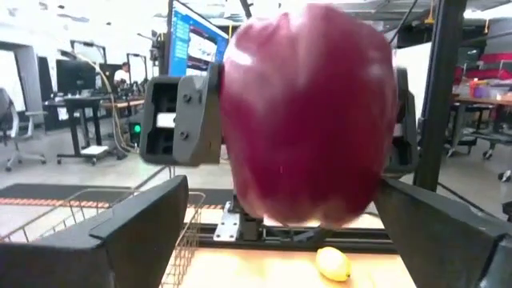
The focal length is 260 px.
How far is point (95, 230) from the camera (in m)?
0.06
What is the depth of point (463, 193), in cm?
292.0
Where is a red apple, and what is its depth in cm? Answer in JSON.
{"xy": [308, 92], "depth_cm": 7.8}
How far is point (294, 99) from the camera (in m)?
0.08
